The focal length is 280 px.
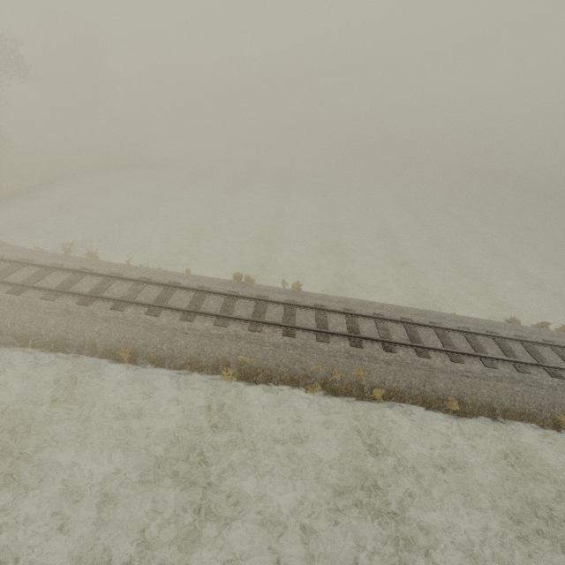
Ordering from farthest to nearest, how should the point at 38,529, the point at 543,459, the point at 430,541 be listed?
the point at 543,459 → the point at 430,541 → the point at 38,529

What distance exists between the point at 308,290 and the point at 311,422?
27.4 feet

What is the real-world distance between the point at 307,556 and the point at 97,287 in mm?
12212

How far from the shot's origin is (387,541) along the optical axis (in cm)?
750

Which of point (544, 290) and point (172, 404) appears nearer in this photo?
point (172, 404)

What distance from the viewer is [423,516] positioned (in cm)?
810

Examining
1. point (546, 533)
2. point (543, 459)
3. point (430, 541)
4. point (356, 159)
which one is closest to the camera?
point (430, 541)

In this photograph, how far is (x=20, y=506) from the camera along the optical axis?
23.2ft

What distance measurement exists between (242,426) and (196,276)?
26.3 feet

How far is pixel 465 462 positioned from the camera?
9.58 metres

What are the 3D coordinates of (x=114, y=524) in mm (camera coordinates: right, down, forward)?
(-4183, 6028, 7027)

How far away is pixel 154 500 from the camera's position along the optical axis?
754 cm

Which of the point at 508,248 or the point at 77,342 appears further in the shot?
the point at 508,248

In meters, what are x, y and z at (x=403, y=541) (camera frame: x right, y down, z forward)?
(3.25, 6.93, 7.55)

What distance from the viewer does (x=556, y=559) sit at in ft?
25.2

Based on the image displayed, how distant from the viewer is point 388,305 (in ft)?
48.5

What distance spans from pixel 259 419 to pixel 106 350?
243 inches

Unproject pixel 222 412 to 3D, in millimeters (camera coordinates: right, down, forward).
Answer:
(-2106, 4534, 9836)

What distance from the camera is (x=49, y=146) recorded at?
32.6m

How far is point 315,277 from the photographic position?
18.3 meters

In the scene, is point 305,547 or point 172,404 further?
point 172,404
